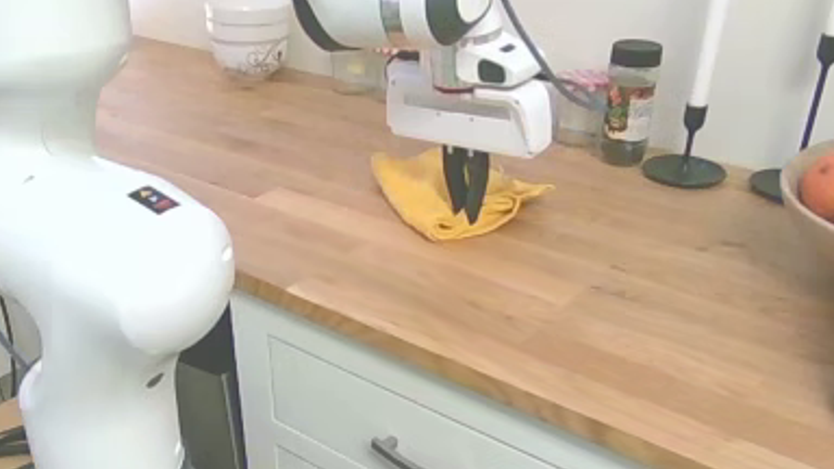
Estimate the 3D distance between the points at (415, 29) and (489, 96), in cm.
13.5
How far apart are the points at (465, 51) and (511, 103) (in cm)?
6.9
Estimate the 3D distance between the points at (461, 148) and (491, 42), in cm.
12.5
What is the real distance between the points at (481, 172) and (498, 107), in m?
0.09
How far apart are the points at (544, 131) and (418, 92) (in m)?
0.15
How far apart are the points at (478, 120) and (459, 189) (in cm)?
9.6
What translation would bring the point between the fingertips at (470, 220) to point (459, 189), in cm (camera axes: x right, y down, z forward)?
-1.6, -3.1, -2.6
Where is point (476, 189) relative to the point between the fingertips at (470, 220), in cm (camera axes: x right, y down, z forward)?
0.2, -3.0, -3.4
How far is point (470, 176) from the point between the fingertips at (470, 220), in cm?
6.3
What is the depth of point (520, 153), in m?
0.88
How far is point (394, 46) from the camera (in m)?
0.80
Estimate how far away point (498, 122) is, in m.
0.88
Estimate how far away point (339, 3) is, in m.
0.79
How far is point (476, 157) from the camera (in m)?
0.93
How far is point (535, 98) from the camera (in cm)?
85.3
